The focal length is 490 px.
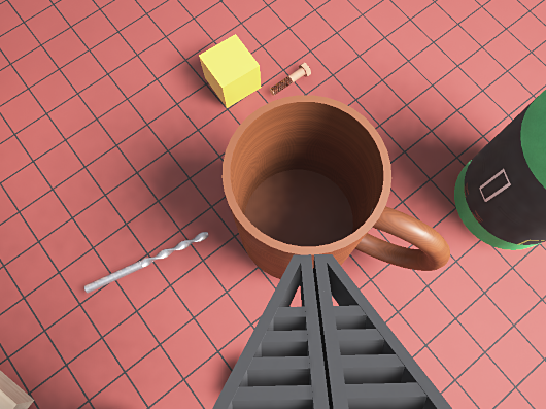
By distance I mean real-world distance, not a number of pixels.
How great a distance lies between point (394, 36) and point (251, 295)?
0.589 ft

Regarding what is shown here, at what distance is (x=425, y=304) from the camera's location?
0.842 ft

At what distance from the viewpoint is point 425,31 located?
30.2 centimetres

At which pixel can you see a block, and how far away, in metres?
[231, 70], 0.268 metres

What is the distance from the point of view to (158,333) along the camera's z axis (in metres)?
0.254

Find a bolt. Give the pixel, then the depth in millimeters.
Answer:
[292, 78], 287 millimeters

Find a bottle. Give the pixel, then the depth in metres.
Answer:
(543, 167), 0.185 metres

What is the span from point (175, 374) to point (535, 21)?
0.298m

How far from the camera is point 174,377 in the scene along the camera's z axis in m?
0.249

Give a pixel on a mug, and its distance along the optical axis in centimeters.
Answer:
(318, 189), 27.0 centimeters

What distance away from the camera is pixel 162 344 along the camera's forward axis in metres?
0.253

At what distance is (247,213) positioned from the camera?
0.875ft

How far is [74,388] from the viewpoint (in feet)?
0.813

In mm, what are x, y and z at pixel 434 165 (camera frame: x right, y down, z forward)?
(92, -22, 278)

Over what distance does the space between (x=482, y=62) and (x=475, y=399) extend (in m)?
0.192

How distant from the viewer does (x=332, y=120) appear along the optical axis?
206 millimetres

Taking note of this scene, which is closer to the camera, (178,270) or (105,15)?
(178,270)

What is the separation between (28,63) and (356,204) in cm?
21.5

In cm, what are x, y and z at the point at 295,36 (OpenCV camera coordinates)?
(1.4, -10.4, 30.1)
